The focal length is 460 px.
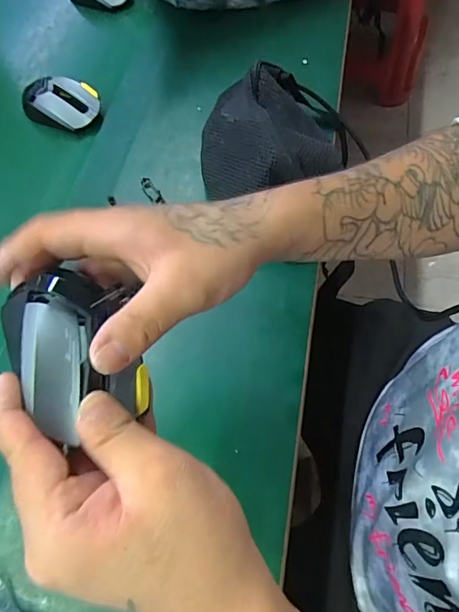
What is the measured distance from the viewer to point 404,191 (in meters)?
0.320

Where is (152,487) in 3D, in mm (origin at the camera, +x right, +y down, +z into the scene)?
(-31, 74, 189)

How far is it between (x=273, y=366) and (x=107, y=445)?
10.08 inches

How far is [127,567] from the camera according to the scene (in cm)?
18.2

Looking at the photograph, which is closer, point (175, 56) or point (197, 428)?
point (197, 428)

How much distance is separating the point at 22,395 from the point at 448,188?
30.6 cm

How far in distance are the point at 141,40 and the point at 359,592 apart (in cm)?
73.9

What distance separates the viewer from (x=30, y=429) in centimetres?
20.8

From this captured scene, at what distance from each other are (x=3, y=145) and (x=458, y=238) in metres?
0.636

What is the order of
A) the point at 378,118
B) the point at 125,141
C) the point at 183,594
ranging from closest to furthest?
the point at 183,594 → the point at 125,141 → the point at 378,118

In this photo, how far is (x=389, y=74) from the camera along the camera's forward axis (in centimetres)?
144.5

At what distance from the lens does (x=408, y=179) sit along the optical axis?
32.3cm

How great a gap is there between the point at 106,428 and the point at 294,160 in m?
0.339

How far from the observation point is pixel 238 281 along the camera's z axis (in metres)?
0.257

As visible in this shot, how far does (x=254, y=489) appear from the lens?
396 millimetres

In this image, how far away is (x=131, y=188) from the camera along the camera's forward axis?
0.545 meters

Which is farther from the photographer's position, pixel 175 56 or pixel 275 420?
pixel 175 56

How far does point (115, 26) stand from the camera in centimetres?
71.1

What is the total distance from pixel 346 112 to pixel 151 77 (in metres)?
0.996

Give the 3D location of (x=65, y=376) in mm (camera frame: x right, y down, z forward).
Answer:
(-81, 35, 229)

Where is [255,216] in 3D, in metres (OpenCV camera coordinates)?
(0.015, -0.052, 0.269)

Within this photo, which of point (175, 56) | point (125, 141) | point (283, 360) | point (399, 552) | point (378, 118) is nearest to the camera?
point (399, 552)

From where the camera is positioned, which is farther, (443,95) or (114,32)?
(443,95)
